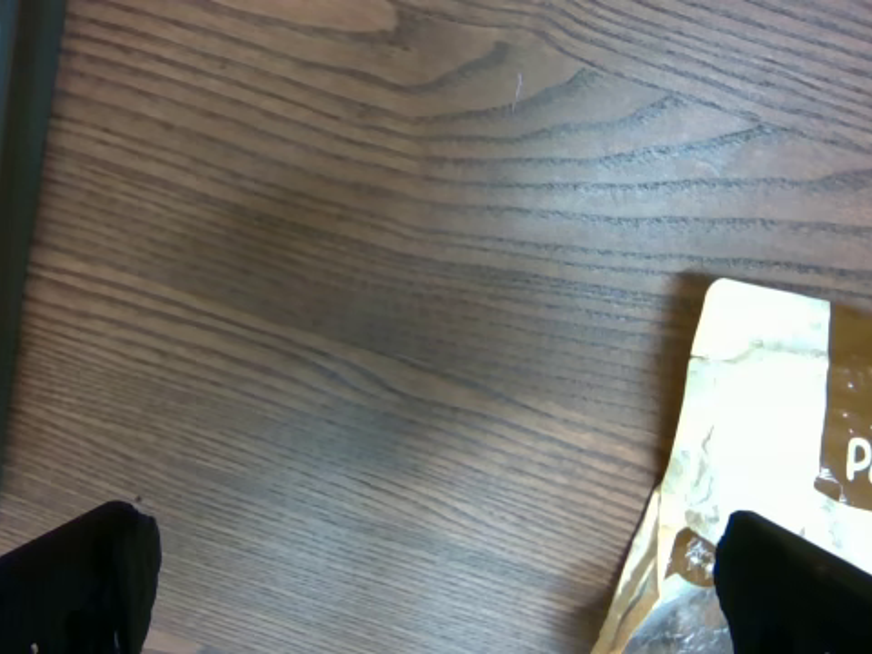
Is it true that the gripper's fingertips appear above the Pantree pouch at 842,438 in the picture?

no

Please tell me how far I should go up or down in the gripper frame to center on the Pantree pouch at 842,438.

down 4.4 cm

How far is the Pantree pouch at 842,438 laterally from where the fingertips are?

right 13.4 cm

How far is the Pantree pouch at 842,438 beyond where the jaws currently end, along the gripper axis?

about 8.5 cm

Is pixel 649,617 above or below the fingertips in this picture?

below

